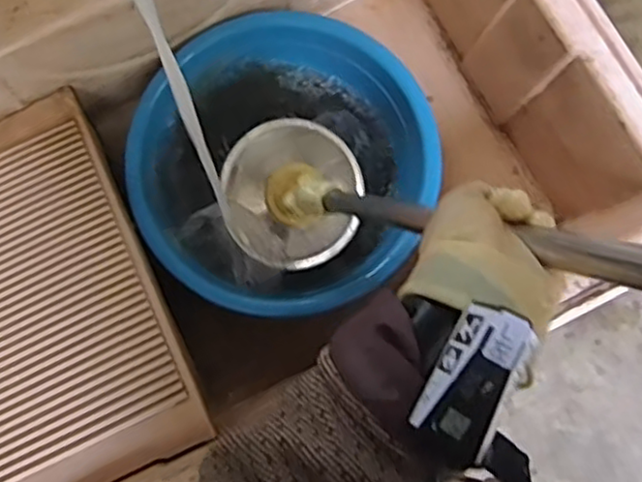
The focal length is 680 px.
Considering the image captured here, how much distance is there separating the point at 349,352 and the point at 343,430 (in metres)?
0.04

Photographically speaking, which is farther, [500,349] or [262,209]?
[262,209]

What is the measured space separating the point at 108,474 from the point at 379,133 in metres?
0.50

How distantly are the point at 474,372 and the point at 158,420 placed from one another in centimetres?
41.0

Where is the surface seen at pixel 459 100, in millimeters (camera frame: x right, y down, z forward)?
(174, -183, 897)

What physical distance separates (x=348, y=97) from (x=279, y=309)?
0.29 meters

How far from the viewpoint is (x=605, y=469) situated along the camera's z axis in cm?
141.9

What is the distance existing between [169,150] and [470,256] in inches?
20.35

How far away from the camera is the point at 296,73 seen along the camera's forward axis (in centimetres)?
85.4

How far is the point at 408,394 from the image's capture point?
1.090 feet

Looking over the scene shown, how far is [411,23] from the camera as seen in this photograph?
90.9 centimetres

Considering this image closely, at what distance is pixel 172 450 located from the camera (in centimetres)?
63.5

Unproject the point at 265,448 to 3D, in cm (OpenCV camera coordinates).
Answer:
(-2.9, 10.2, 34.0)

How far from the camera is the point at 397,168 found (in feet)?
2.75

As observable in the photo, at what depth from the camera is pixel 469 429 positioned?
31.3 centimetres

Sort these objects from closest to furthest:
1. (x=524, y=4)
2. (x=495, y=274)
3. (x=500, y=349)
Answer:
1. (x=500, y=349)
2. (x=495, y=274)
3. (x=524, y=4)

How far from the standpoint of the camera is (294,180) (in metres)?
0.72

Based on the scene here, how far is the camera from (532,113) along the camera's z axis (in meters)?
0.80

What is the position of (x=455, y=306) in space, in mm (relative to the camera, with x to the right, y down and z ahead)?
(65, 32, 354)

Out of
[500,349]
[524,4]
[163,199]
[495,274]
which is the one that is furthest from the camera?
[163,199]

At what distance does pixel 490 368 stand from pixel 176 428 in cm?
40.4

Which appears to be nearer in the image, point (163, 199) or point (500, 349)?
point (500, 349)

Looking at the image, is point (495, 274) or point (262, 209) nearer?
point (495, 274)
